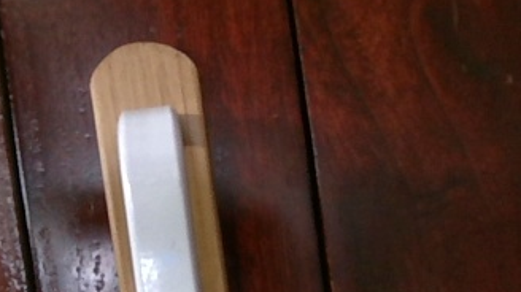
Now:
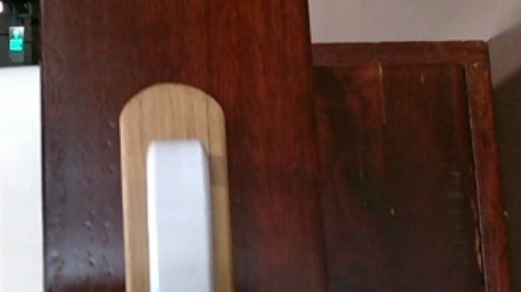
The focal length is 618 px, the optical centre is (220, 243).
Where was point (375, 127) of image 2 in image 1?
out of view
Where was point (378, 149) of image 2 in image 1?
out of view
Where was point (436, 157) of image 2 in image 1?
out of view
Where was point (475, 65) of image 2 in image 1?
out of view
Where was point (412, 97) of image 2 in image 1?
out of view
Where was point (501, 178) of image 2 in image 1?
out of view
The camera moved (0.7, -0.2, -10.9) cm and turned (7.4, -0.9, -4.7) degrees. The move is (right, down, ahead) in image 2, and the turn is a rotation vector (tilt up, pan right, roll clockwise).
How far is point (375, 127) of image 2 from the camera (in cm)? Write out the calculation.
In image 1: out of view, so can't triangulate
Estimated depth ≈ 28.6 cm
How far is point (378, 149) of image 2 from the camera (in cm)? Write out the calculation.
In image 1: out of view, so can't triangulate
Estimated depth ≈ 28.6 cm
